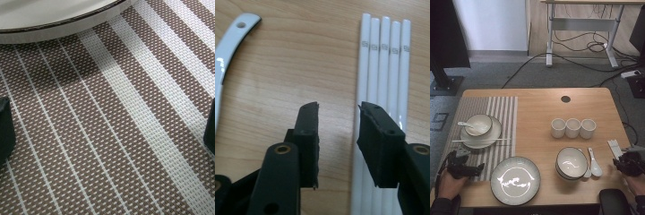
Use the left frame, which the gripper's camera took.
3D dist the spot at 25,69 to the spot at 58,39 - 0.03 metres
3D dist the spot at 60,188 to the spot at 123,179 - 0.03 metres
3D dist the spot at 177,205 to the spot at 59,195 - 0.05 metres
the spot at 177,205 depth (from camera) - 0.09 metres
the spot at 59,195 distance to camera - 0.08 metres
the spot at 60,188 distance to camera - 0.08 metres
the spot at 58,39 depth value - 0.12 metres
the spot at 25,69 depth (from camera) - 0.11 metres
